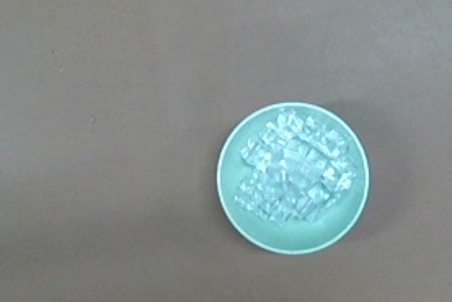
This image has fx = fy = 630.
Q: Moving the pale green bowl near (x=299, y=237) away from the photo's centre by pulling: which side is the puller on, left or right?
A: right
Q: In a right-to-left scan of the image, is the pale green bowl near (x=299, y=237) met before or after the midpoint?
A: before
